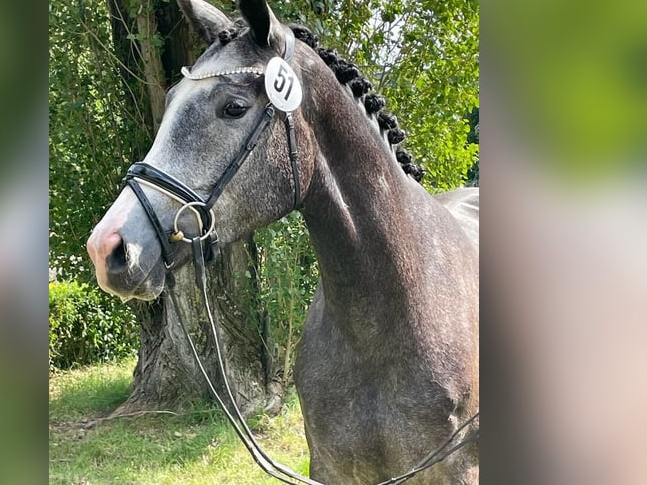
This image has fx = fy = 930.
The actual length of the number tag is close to 0.11 m.
